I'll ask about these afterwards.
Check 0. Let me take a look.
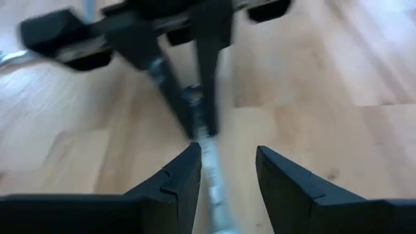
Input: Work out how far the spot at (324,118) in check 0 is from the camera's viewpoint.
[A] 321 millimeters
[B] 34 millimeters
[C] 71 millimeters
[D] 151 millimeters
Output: D
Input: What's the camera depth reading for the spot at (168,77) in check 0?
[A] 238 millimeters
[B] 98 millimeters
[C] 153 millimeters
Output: C
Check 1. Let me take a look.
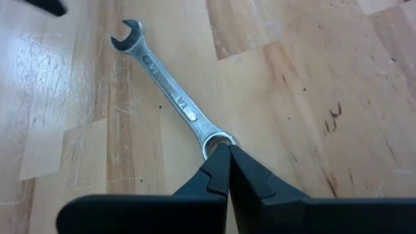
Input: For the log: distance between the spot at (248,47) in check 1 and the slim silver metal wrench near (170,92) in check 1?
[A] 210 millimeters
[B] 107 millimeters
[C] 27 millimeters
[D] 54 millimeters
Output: D
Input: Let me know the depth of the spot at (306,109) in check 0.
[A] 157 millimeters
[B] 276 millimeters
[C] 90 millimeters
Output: A
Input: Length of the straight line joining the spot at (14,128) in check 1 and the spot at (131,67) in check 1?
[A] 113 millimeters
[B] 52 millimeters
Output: A
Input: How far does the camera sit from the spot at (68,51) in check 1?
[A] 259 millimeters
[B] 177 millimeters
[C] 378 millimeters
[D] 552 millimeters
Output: B
